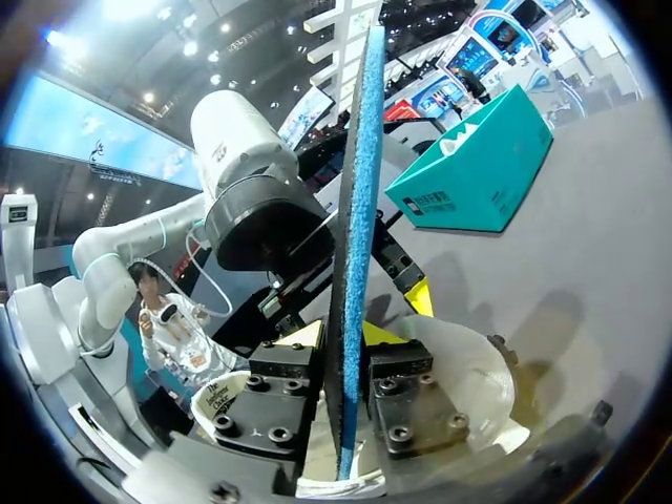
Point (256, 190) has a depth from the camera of 0.123 meters.
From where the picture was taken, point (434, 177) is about 0.333 meters away.
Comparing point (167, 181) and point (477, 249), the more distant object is point (167, 181).
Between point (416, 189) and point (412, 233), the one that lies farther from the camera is point (412, 233).
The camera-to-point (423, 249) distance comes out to 0.470 meters.
